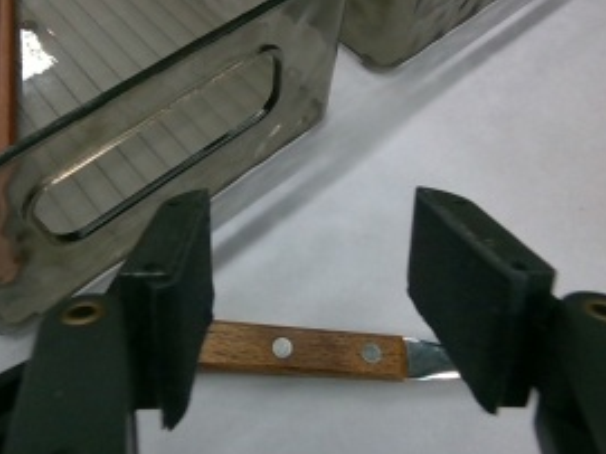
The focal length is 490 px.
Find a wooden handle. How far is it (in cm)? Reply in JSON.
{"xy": [247, 347], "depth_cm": 14.8}
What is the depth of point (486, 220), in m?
0.084
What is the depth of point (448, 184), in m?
0.191
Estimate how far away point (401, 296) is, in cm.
16.8
